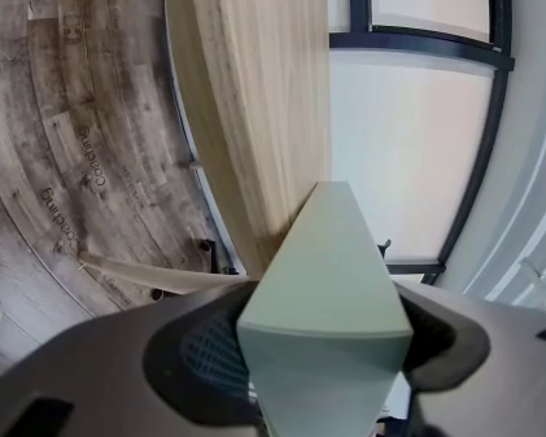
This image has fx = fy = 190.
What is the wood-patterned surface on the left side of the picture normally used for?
It is flooring, used for walking and standing on.
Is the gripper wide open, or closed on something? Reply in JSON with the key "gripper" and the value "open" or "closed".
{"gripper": "closed"}
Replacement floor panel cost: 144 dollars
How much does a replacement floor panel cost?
144 dollars
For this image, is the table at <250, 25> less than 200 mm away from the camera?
yes
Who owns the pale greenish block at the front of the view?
Can't tell from the photo.
